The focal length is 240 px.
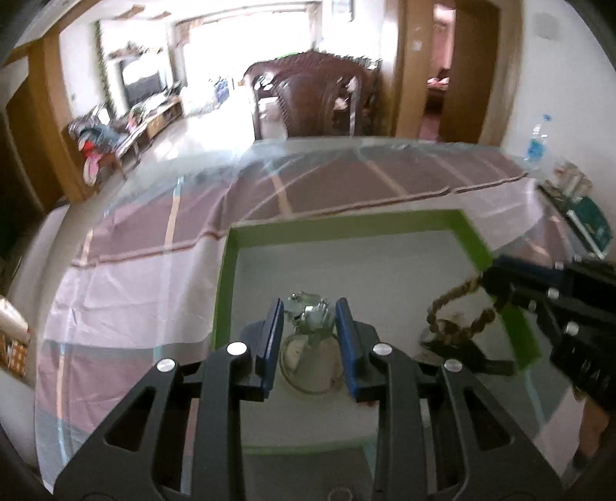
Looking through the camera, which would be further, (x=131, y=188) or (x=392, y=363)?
(x=131, y=188)

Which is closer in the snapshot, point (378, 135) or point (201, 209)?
point (201, 209)

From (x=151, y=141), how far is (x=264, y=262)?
3.810 meters

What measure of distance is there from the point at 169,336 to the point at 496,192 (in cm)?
66.5

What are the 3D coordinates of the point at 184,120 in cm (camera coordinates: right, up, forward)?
(-226.8, 228.2, 343.1)

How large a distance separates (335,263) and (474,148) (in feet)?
2.145

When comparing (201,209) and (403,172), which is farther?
(403,172)

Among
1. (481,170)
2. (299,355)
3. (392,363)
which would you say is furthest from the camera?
(481,170)

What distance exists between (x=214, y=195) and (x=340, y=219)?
25.9 centimetres

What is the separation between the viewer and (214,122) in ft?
10.106

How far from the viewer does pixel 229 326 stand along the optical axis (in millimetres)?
189

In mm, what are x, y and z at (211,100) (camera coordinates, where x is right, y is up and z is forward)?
(-1829, 2720, 3572)

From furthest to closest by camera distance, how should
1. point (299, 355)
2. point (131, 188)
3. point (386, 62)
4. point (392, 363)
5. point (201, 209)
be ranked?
1. point (386, 62)
2. point (131, 188)
3. point (201, 209)
4. point (299, 355)
5. point (392, 363)

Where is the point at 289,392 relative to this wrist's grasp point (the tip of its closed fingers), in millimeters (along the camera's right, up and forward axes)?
(-18, -98, 54)

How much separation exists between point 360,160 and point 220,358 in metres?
0.475

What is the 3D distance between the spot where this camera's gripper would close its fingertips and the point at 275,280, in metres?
0.144

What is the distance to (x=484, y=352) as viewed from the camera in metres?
0.172

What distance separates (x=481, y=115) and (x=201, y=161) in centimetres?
293.2

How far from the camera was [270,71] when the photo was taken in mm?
652

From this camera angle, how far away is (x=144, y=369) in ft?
0.617

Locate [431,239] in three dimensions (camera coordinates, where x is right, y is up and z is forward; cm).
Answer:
(15.9, 0.7, 27.8)

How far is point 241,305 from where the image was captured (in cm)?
23.7

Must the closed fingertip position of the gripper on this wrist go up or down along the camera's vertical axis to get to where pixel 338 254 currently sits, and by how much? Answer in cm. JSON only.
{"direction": "up", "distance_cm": 2.4}

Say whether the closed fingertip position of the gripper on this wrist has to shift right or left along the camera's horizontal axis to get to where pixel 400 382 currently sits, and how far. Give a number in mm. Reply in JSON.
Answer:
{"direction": "right", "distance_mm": 29}

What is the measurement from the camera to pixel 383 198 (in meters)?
0.380

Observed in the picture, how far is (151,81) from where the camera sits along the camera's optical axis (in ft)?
9.262

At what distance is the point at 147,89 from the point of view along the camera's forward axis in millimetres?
2783
